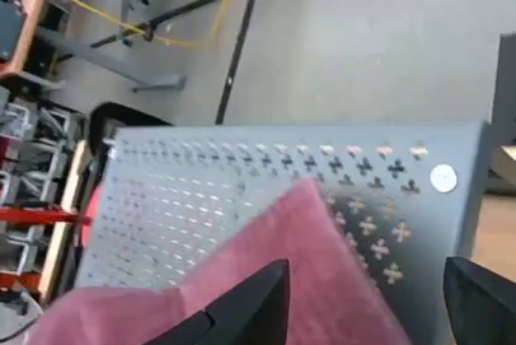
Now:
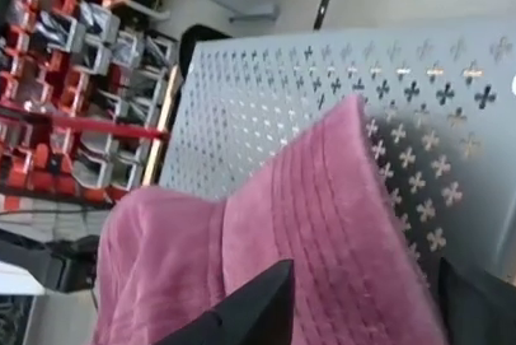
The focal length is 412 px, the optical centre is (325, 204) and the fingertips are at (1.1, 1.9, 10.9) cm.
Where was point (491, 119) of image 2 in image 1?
[418, 208]
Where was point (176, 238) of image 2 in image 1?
[135, 337]
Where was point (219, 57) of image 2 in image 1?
[145, 144]
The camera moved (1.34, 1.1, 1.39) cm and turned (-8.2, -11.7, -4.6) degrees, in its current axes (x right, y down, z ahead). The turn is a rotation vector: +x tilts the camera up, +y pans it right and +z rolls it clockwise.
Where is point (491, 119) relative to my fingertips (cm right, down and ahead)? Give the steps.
In image 1: (418, 208)
Lens distortion: small
Corrected for the turn = (418, 208) rotated by (8.2, 11.7, 4.6) degrees = (515, 158)
Disparity in y = 158 − 119 = 39 px
Pixels from centre = 158 − 204 = -46 px
Depth = (focal length × move down − pixels from centre × move ahead) / disparity = (412 × 1.1 − (-46) × 1.39) / 39 = (453.2 − (-63.94)) / 39 = 517.14 / 39 = 13.3 cm
Right of the camera = (x − centre x) × depth / focal length = (491 − 325) × 13.3 / 412 = 5.4 cm
Down from the camera = (y − centre y) × depth / focal length = (119 − 204) × 13.3 / 412 = -2.7 cm
Offset = (right, down, depth) − fingertips = (5.4, -2.7, 13.3) − (1.1, 1.9, 10.9) = (4.3, -4.6, 2.4) cm
Between the fingers? no
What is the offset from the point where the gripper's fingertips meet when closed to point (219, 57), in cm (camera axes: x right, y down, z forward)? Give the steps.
In image 1: (145, 144)
Lens distortion: small
Corrected for the turn = (145, 144) rotated by (8.2, 11.7, 4.6) degrees = (241, 77)
Disparity in x = 241 − 219 = 22 px
Pixels from centre = 241 − 325 = -84 px
Depth = (focal length × move right − pixels from centre × move ahead) / disparity = (412 × 1.34 − (-84) × 1.39) / 22 = (552.08 − (-116.76)) / 22 = 668.84 / 22 = 30.4 cm
Right of the camera = (x − centre x) × depth / focal length = (219 − 325) × 30.4 / 412 = -7.8 cm
Down from the camera = (y − centre y) × depth / focal length = (57 − 204) × 30.4 / 412 = -10.8 cm
Offset = (right, down, depth) − fingertips = (-7.8, -10.8, 30.4) − (1.1, 1.9, 10.9) = (-8.9, -12.7, 19.5) cm
Between the fingers? no
